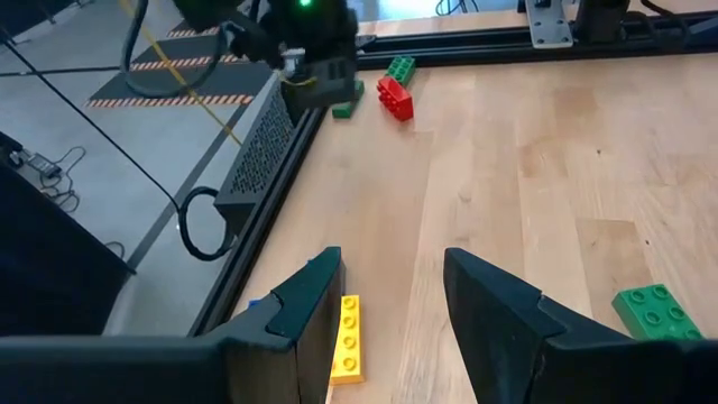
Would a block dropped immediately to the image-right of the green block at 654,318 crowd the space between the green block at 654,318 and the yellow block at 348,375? No.
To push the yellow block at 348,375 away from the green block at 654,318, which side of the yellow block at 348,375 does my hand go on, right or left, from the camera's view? Right.
